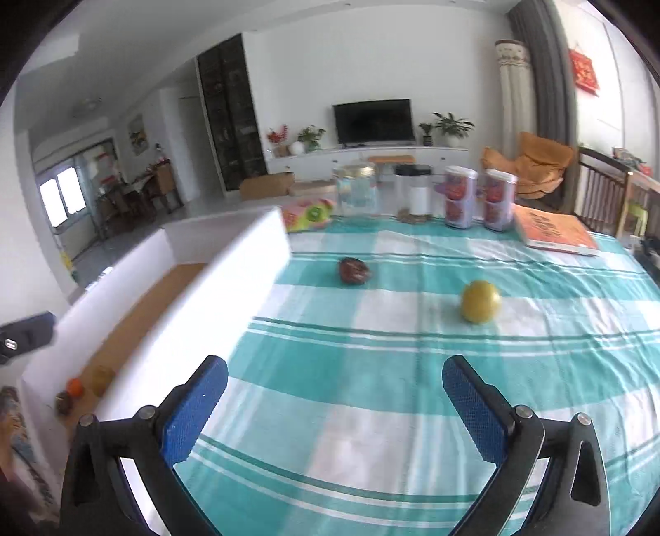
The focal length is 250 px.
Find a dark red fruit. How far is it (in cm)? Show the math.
Location: (354, 270)
Edge pixels: (338, 271), (370, 271)
Size in the image = 370 - 338 = 32 px
True size: about 4.2 cm
Distance from the camera = focal length * true size / size in the image = 250 * 4.2 / 32 = 32.8 cm
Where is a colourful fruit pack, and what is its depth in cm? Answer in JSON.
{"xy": [307, 215], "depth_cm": 50.9}
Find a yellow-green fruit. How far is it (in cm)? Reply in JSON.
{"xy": [481, 307], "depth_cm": 23.4}
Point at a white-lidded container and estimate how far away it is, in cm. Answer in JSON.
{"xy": [460, 198], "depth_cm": 40.0}
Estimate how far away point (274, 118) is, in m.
2.538
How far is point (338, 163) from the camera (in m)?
2.566
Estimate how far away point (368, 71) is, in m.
1.989
